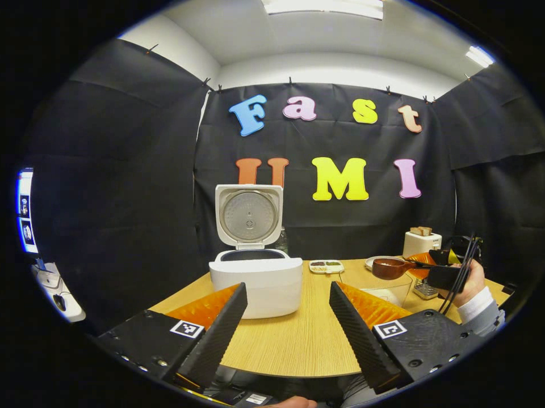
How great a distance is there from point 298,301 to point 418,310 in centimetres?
33.3

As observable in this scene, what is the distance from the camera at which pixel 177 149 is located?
86.8cm

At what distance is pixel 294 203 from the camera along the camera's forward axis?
3.238 feet

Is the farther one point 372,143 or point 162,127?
point 372,143

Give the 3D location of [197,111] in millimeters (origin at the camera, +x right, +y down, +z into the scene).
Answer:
(-512, -674, 968)

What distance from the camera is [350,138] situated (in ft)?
3.076

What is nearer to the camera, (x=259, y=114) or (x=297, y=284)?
(x=297, y=284)

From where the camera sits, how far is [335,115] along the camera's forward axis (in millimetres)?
952

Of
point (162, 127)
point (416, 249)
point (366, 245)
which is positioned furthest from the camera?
point (366, 245)

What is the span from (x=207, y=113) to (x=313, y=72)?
0.852 meters

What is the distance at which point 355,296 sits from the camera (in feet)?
0.347

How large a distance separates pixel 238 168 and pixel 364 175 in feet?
2.393

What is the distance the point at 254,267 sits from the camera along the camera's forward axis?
0.359 meters

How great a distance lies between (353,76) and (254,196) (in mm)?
1319

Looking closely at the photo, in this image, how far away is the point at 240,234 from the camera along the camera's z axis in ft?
2.024

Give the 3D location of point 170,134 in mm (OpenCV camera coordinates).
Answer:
(-567, -426, 805)

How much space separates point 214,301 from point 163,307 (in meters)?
0.455

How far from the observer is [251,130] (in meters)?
1.038

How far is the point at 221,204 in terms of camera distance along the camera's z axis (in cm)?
57.1

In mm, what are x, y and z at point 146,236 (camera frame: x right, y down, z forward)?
(-598, 166, 684)

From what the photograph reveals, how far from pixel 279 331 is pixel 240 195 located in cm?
45.7

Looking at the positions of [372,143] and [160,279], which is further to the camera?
[372,143]

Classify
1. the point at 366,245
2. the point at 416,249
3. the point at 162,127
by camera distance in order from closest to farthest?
the point at 416,249 < the point at 162,127 < the point at 366,245
